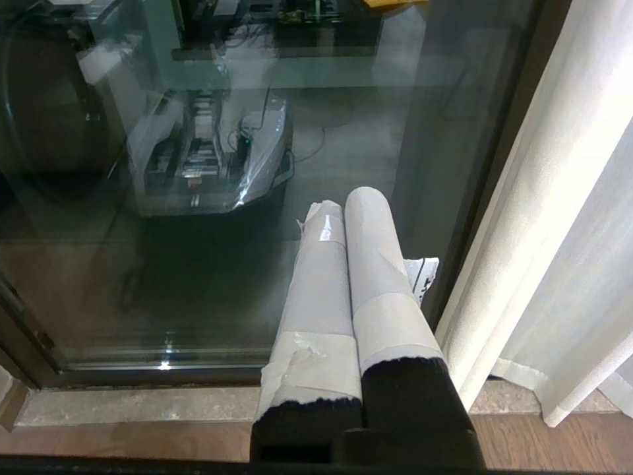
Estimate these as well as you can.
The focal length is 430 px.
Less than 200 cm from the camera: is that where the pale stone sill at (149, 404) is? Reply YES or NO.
YES
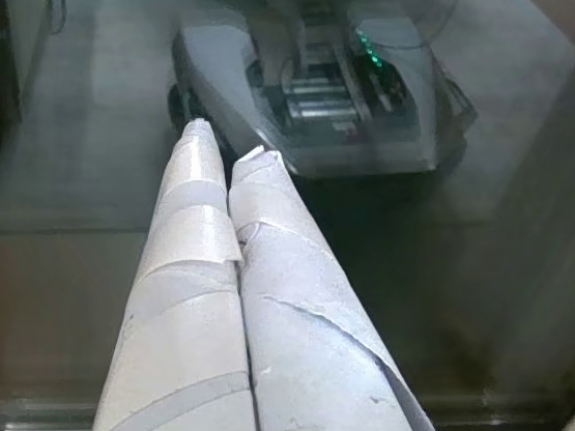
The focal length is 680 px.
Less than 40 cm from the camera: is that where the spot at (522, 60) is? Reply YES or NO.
NO
